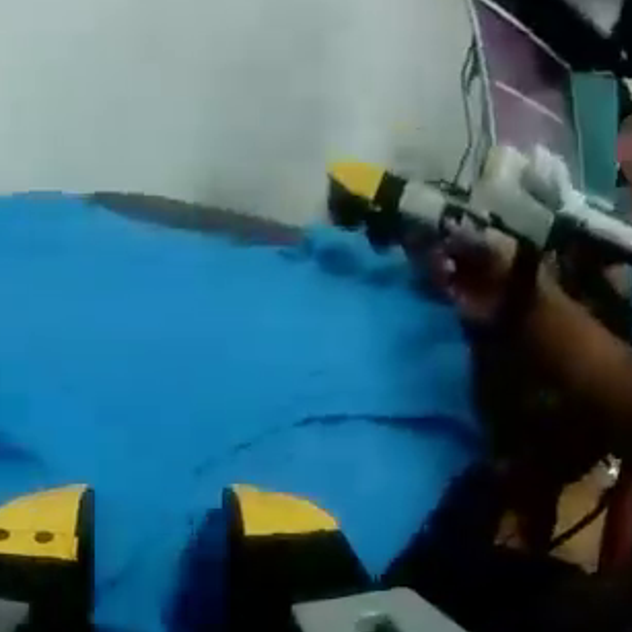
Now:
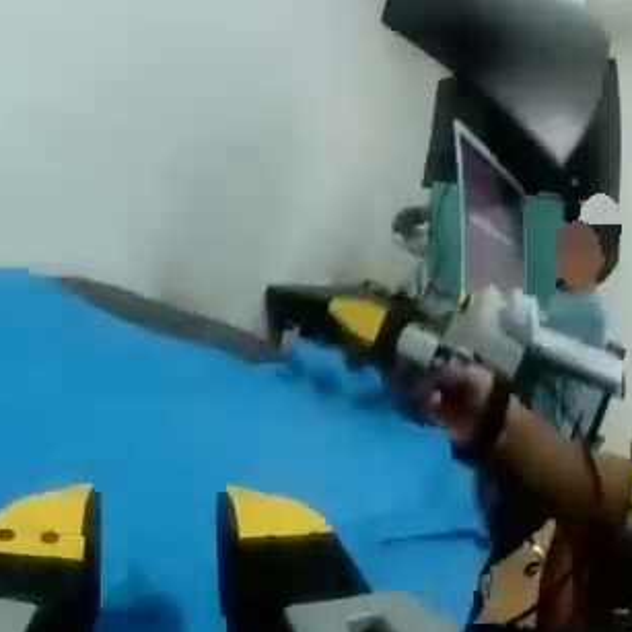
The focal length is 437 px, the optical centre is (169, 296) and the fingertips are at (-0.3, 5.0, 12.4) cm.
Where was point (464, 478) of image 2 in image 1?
[465, 357]
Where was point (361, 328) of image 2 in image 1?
[360, 188]
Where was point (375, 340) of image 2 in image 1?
[375, 200]
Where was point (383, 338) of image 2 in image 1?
[384, 198]
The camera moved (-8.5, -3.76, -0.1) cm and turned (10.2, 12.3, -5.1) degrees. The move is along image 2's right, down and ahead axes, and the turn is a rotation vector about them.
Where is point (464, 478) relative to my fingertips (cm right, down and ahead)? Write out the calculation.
Same point in image 1: (465, 357)
Lens distortion: too large to triangulate
Depth by eye ≈ 22.5 cm
Right of the camera ≈ 19.7 cm
Down from the camera ≈ 12.2 cm
Offset = (right, down, depth) - fingertips = (19.7, 12.2, 22.5) - (-0.3, 5.0, 12.4) = (20.0, 7.2, 10.1) cm
If I closed now, would that point be between the fingertips? no
